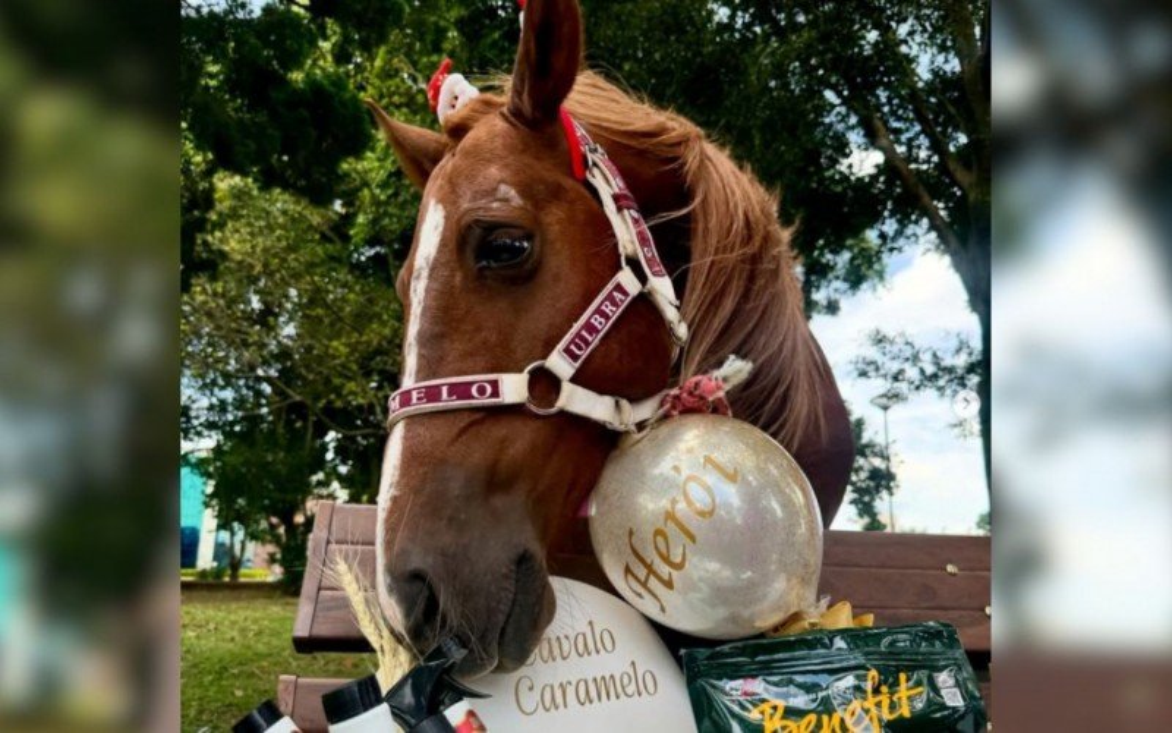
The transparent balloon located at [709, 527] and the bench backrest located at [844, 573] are 0.5 m apart.
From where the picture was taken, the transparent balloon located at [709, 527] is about 1.3 m away.
